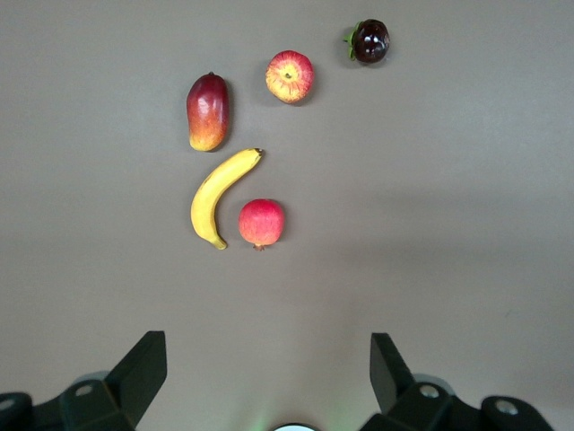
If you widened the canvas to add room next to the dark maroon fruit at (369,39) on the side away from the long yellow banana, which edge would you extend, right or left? right
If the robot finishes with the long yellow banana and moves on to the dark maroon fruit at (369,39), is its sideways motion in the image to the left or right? right
